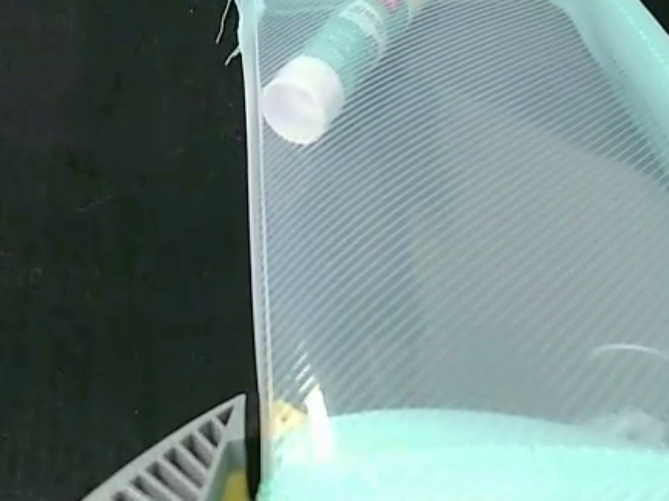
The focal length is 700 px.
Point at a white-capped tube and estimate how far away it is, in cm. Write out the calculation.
Pixel: (341, 42)
Opposite edges: (326, 23), (374, 66)
Span in the image = sqrt((374 - 326)^2 + (66 - 23)^2) = 64 px
True span ≈ 1.8 cm
Depth = focal length * true span / span in the image = 700 * 1.8 / 64 = 19.7 cm
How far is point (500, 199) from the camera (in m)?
0.190
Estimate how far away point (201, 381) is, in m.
0.239
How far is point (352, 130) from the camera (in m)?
0.194
